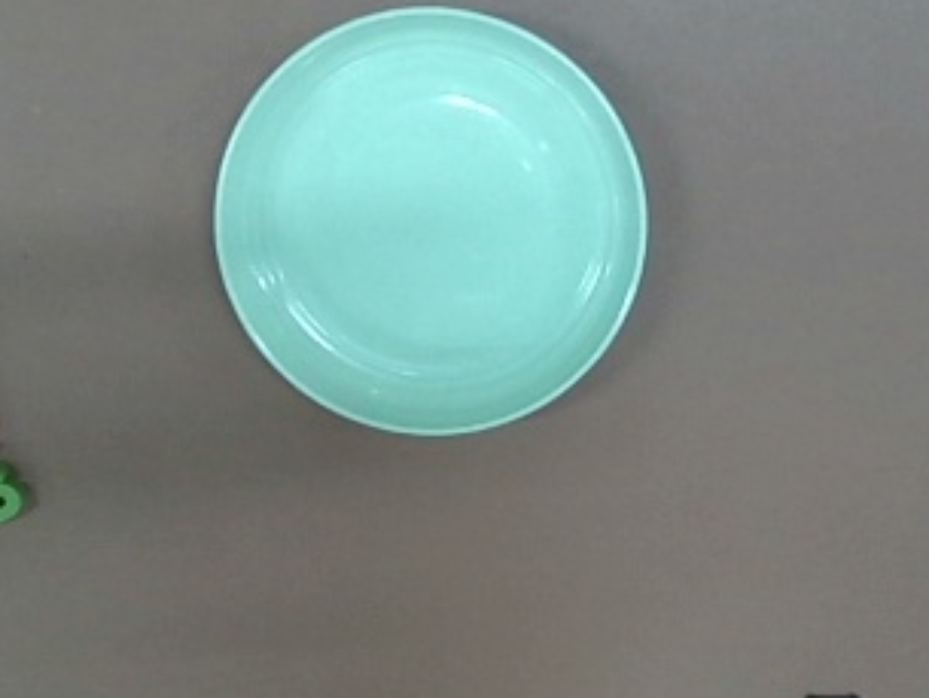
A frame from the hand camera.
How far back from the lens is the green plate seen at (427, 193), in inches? 22.1
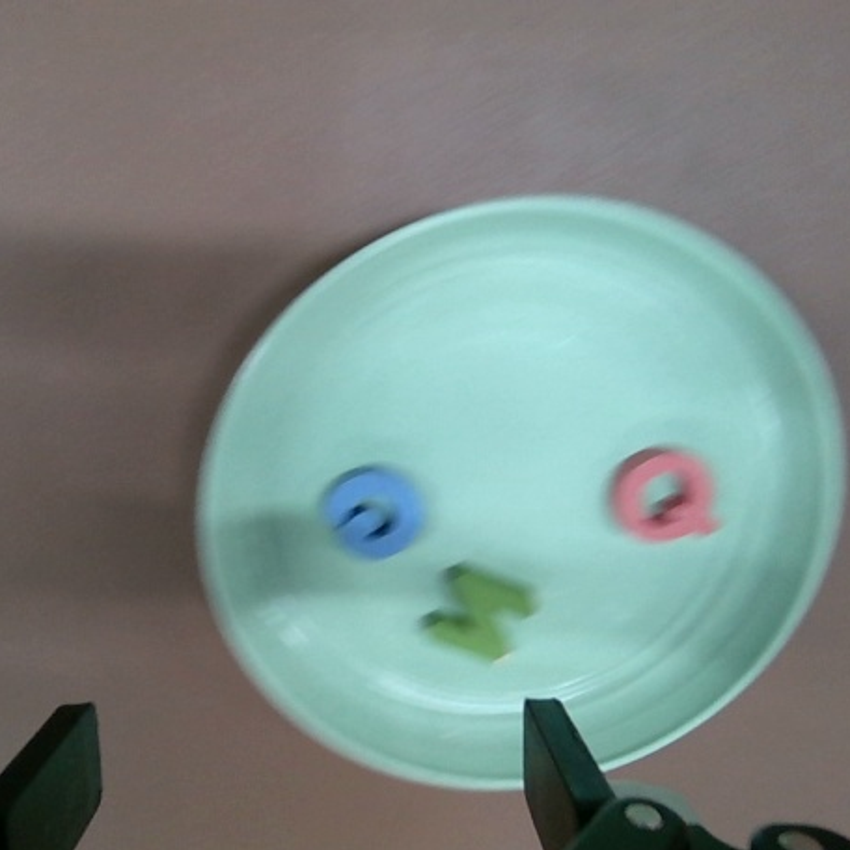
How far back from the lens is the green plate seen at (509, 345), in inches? 9.1
